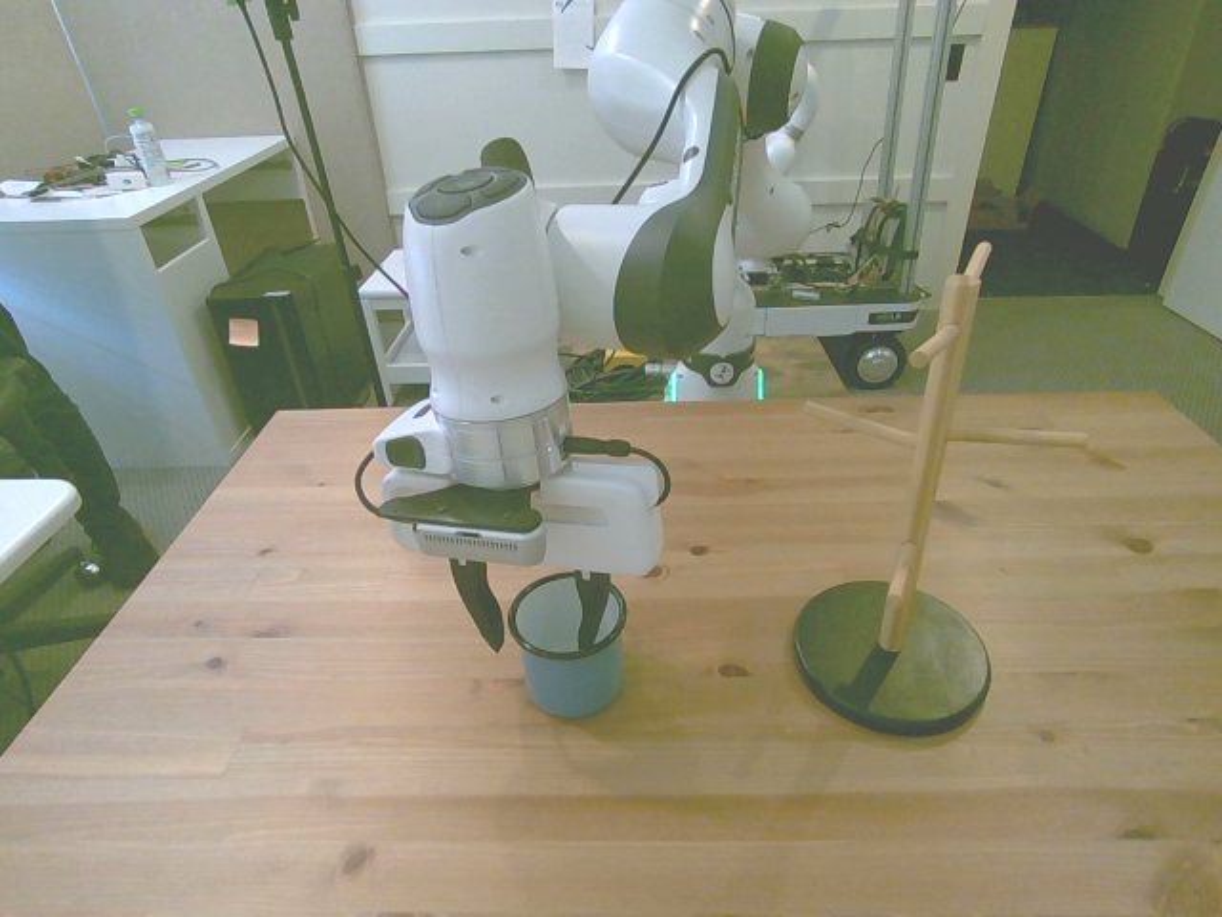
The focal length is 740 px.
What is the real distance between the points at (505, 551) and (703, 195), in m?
0.27
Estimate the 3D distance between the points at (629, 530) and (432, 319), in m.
0.18
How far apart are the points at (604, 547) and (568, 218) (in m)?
0.21
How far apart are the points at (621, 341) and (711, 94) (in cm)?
20.6
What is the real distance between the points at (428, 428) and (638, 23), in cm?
36.1
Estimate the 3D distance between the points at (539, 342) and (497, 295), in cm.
4.0
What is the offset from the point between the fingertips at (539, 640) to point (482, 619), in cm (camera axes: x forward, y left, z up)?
-0.9, 4.4, 1.9
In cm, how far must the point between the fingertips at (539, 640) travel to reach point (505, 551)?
10.2
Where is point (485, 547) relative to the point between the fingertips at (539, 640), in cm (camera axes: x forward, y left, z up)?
-5.9, 3.2, 8.1
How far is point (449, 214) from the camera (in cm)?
39.2
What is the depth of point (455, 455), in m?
0.46
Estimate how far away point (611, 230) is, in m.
0.46
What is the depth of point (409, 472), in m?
0.50
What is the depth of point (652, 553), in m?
0.49
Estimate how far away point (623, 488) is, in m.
0.47
